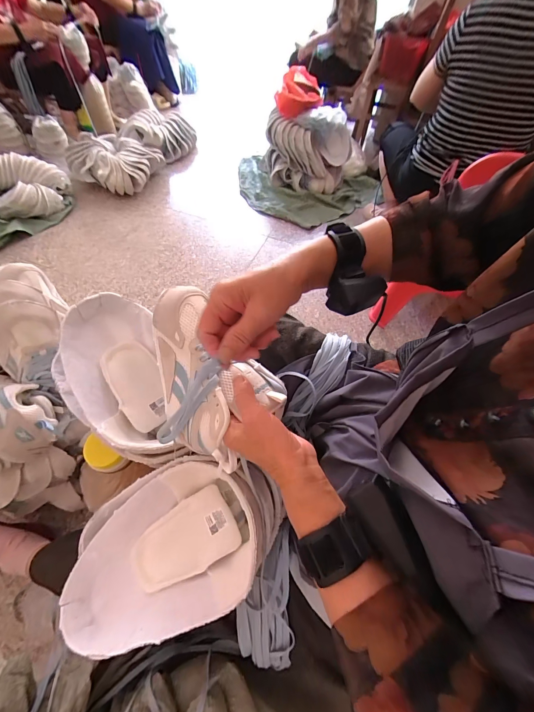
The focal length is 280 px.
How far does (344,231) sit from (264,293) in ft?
0.367

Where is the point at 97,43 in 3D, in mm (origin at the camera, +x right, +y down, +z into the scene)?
(-1085, -2002, 1740)

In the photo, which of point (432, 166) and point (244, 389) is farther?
point (432, 166)

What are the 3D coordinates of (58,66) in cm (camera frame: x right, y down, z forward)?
(-113.1, -157.1, 147.7)

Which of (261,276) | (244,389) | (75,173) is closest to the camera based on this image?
(261,276)

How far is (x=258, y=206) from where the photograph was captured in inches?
56.37

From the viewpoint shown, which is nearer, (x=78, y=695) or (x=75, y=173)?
(x=78, y=695)

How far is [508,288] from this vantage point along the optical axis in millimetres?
227

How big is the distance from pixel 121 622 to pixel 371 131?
2.792 m

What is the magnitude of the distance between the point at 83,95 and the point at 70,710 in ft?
8.067

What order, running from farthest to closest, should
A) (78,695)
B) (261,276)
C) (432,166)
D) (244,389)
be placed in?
(432,166), (78,695), (244,389), (261,276)

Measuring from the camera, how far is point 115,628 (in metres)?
0.296

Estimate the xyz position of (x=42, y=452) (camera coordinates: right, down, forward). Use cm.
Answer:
(-38.9, 16.6, 48.8)

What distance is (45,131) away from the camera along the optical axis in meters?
1.450

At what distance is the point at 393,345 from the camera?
1.004 meters

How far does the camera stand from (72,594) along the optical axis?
313 millimetres

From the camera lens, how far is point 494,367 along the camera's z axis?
8.47 inches

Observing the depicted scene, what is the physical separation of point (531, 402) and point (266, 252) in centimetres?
118.4

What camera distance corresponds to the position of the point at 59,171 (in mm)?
1345

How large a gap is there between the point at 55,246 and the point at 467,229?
58.70 inches

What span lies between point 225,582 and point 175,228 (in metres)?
1.362

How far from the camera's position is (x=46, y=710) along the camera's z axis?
382 mm

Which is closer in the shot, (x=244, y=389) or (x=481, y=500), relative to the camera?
(x=481, y=500)
